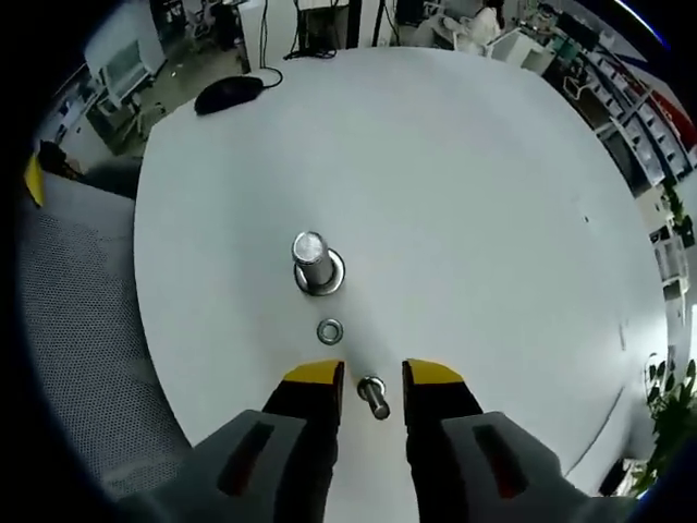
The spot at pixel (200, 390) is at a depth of 144 millimeters.
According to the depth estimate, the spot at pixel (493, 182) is 234 millimeters from the camera.
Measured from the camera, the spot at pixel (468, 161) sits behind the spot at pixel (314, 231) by 43 millimeters.
